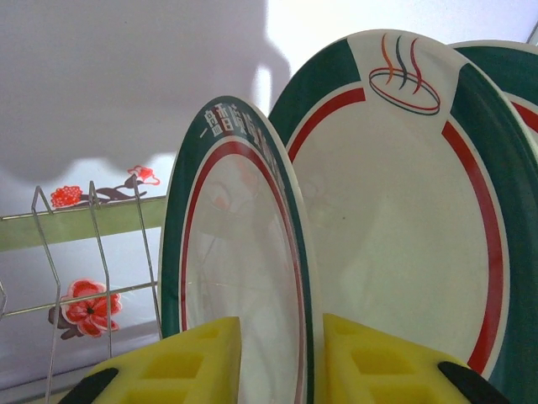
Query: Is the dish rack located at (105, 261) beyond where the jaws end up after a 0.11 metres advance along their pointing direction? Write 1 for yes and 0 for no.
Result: 1
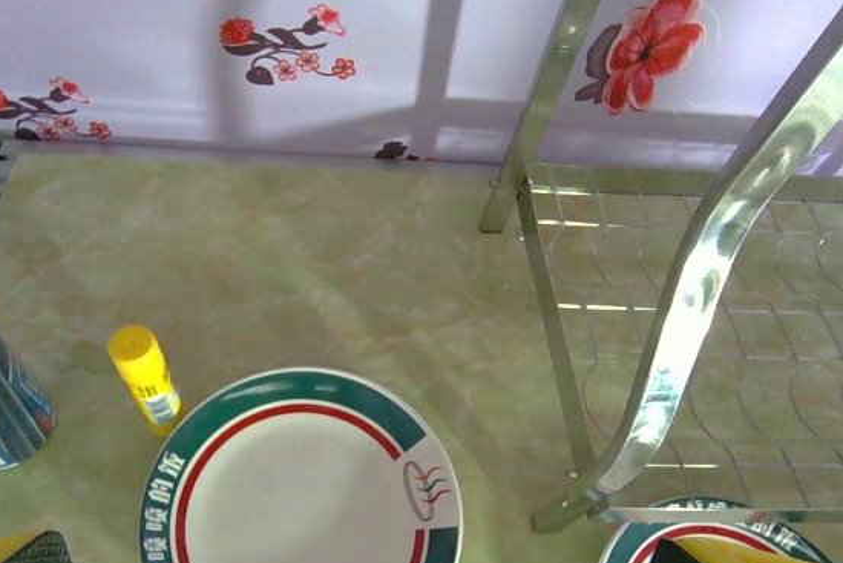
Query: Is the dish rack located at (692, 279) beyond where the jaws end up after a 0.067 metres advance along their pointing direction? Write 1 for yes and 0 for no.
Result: 1
